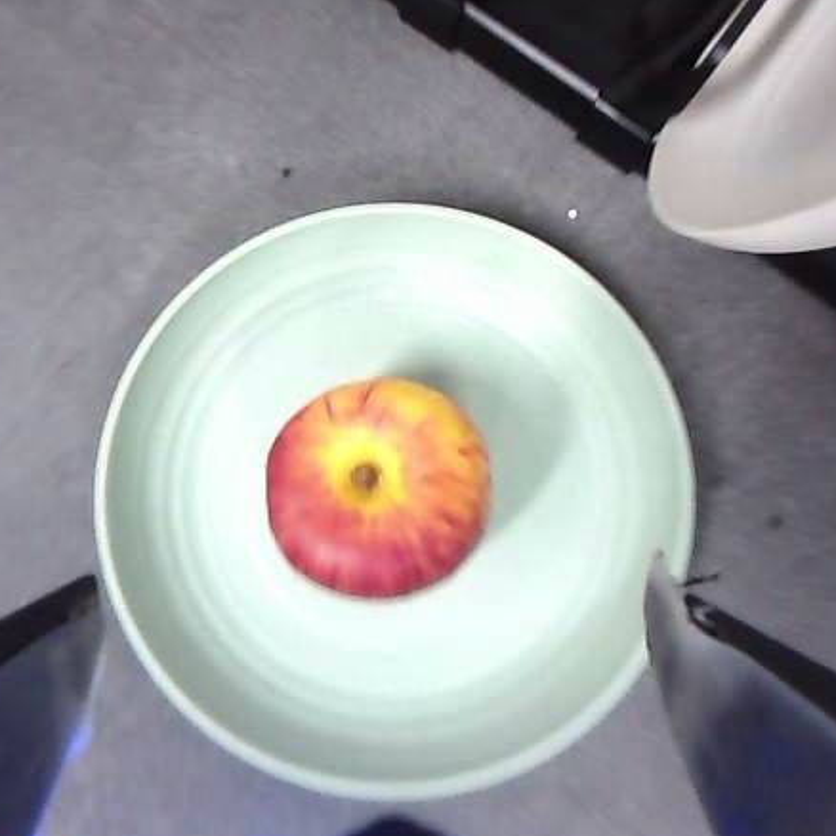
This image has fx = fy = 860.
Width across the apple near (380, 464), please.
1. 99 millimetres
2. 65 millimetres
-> 2
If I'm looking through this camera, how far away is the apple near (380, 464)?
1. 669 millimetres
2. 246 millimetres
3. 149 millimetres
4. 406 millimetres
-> 2
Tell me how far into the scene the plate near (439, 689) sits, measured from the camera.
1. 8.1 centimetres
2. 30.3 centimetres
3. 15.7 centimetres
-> 2
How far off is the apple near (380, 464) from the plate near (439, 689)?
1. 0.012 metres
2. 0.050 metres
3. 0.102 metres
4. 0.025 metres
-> 3
